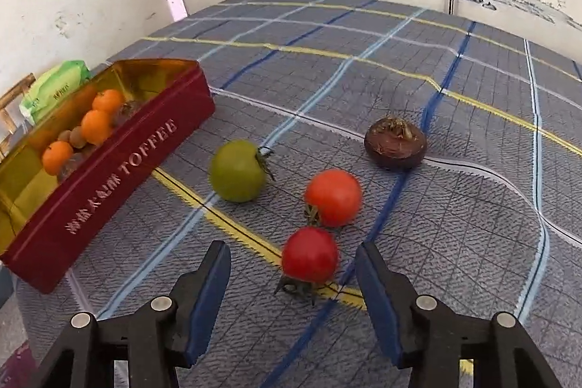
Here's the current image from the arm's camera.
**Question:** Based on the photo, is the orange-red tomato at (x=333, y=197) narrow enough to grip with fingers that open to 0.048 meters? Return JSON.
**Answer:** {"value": true}

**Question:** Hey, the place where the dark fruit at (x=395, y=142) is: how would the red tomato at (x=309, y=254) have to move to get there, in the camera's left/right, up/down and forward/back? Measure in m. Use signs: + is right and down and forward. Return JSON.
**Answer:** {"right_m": 0.057, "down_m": -0.056, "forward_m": 0.045}

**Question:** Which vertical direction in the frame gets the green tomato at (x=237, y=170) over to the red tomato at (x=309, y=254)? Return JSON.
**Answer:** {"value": "down"}

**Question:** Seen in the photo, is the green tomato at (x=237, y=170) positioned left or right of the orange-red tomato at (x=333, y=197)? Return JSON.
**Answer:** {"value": "left"}

